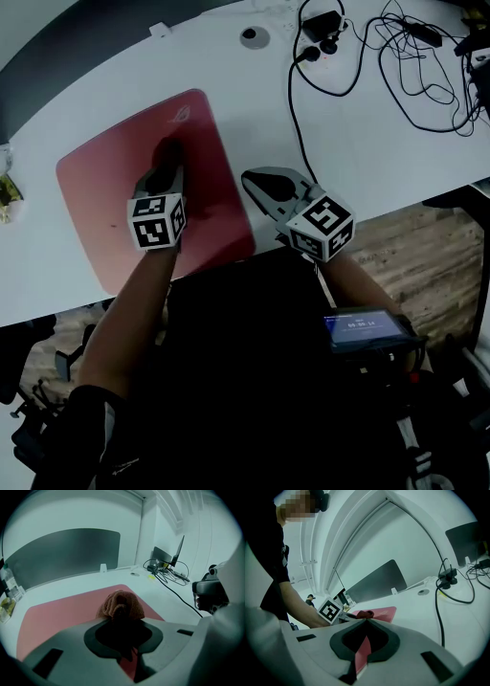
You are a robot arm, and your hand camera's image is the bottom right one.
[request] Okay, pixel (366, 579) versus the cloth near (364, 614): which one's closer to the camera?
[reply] The cloth near (364, 614)
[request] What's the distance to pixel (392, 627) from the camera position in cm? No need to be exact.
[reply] 7cm
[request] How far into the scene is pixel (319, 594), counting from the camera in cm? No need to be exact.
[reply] 279cm
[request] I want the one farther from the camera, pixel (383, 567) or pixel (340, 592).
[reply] Pixel (340, 592)
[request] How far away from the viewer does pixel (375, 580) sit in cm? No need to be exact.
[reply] 51cm
